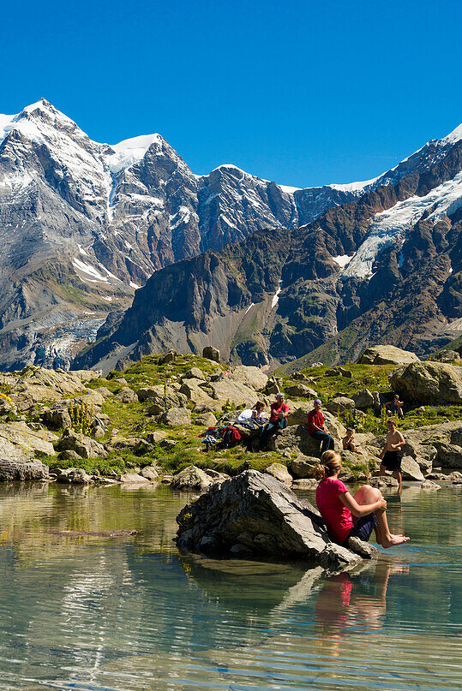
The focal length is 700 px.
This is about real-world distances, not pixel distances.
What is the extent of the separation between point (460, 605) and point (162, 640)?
5388 millimetres

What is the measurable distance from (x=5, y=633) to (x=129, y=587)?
3438mm

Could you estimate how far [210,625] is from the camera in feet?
35.5

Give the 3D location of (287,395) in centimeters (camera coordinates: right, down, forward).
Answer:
(463, 413, 5745)

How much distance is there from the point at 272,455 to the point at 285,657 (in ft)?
88.5

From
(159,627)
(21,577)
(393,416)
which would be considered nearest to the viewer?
(159,627)

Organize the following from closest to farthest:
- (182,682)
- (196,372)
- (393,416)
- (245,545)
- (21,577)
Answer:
1. (182,682)
2. (21,577)
3. (245,545)
4. (393,416)
5. (196,372)

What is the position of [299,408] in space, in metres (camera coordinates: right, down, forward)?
(4.12, 3.81, 42.19)

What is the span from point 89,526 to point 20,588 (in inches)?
321

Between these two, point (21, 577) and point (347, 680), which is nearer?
point (347, 680)

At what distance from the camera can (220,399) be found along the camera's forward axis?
53236 mm

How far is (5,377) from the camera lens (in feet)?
211

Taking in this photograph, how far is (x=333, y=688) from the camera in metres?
8.01

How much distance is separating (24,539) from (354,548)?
885 cm

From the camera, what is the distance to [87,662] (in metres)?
8.98

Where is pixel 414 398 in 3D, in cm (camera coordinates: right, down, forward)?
(1427, 419, 5481)

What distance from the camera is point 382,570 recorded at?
15.2m

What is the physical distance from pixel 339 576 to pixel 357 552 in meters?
2.31

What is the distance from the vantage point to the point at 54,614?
11318 millimetres

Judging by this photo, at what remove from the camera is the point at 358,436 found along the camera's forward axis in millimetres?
41793

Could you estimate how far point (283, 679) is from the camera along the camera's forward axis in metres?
8.30

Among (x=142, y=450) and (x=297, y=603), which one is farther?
(x=142, y=450)
